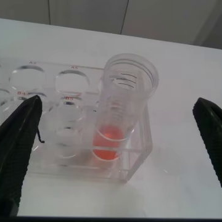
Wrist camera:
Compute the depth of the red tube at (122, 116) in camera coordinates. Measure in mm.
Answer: 131 millimetres
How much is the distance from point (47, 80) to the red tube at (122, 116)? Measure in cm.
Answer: 8.0 centimetres
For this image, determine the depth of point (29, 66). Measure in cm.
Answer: 17.2 centimetres
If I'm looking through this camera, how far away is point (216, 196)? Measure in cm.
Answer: 20.0 centimetres
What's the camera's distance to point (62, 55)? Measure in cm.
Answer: 28.0 centimetres
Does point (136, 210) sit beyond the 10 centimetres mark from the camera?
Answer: Yes
